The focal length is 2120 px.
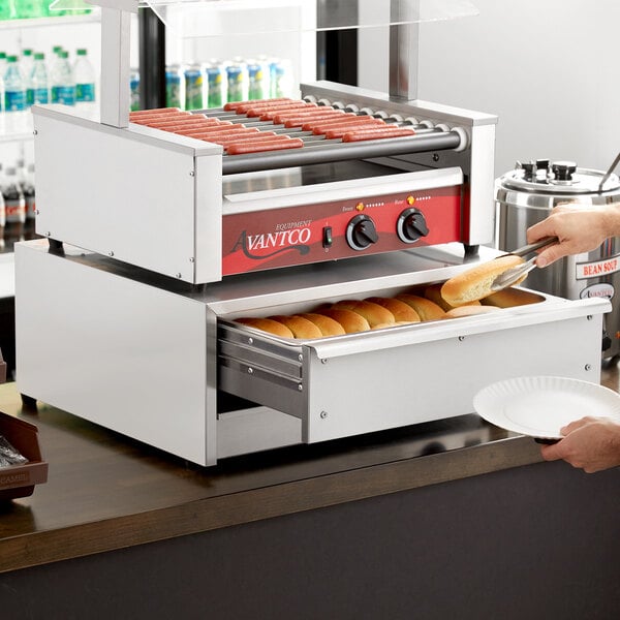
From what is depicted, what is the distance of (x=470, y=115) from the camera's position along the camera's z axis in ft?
11.7

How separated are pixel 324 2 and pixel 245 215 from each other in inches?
21.0

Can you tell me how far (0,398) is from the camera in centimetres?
375

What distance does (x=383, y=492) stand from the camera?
3204mm

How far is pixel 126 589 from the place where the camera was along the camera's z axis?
118 inches

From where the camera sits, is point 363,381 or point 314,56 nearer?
point 363,381

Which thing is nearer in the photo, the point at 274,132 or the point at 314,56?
the point at 274,132

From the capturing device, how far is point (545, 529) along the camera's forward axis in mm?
3553

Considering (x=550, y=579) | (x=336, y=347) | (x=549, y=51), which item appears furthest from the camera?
(x=549, y=51)

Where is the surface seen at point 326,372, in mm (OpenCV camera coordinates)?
(23, 89, 3010)

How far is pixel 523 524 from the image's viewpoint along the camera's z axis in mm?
3510

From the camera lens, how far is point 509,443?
11.0 ft

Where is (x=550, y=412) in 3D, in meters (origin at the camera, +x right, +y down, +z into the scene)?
(0.37, 0.16, 3.23)

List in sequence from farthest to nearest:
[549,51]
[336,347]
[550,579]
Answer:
[549,51] → [550,579] → [336,347]

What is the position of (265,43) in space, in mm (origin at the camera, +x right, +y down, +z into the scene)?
(-159, -938, 7469)

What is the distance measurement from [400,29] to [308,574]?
115cm

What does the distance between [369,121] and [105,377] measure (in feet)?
2.20

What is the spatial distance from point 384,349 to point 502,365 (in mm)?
313

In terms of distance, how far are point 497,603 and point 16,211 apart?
3691 mm

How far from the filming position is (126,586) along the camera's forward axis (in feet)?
9.79

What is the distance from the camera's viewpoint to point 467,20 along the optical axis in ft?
22.0

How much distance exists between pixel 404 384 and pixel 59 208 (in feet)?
2.21
